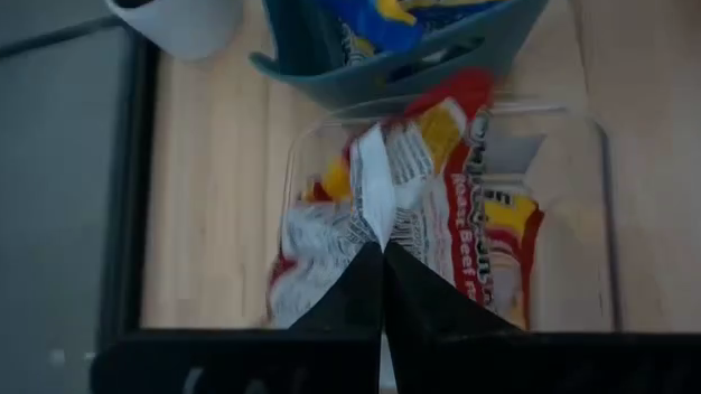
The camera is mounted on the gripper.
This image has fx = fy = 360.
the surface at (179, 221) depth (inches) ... 13
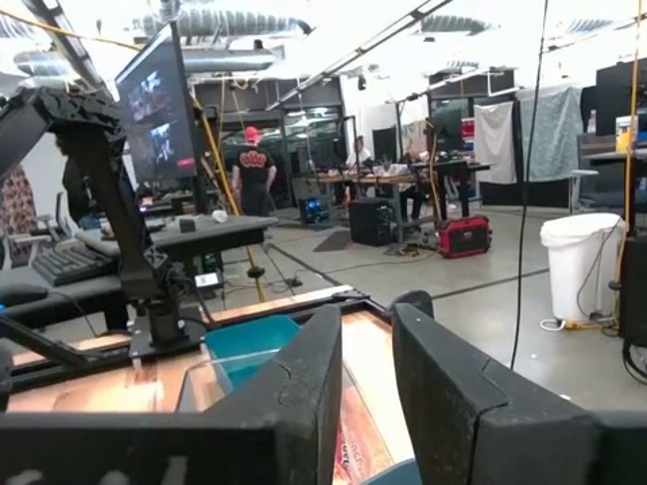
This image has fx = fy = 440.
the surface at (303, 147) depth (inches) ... 215
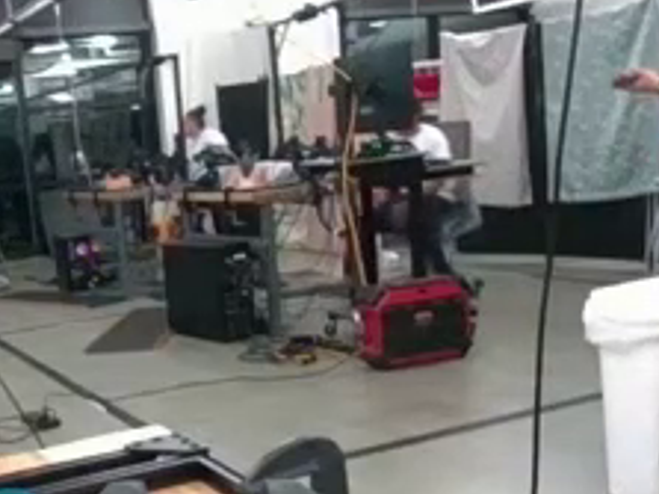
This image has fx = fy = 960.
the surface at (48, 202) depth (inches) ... 210
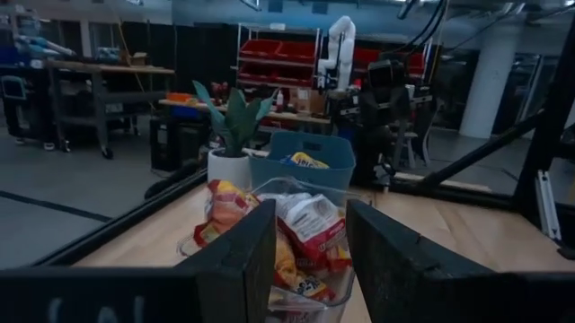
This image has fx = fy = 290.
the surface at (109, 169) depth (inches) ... 113
